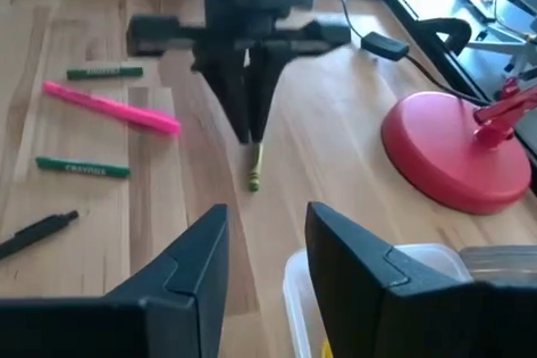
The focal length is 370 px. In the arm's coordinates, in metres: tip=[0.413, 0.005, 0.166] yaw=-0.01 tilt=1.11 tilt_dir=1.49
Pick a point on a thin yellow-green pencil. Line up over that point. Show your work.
Thin yellow-green pencil: pixel (257, 165)
Spot straight below the gripper: below the image
Gap right in the image ≈ 0.034 m
Gap up in the image ≈ 0.161 m
Image right, in the arm's axes = (cos(yaw), sin(yaw)) = (cos(-0.01), sin(-0.01)) = (1.000, -0.010)
Image up, in the arm's axes = (-sin(yaw), cos(yaw)) = (0.010, 1.000)
Move = gap right · image right + gap up · image up = 0.034 · (1.000, -0.010) + 0.161 · (0.010, 1.000) = (0.036, 0.161) m
New position = tip + move = (0.413, 0.005) + (0.036, 0.161) = (0.449, 0.166) m
Length of the move = √(0.036² + 0.161²) = 0.165 m
Lined up before moving (within 0.02 m)? 0.165 ≥ 0.02, so no
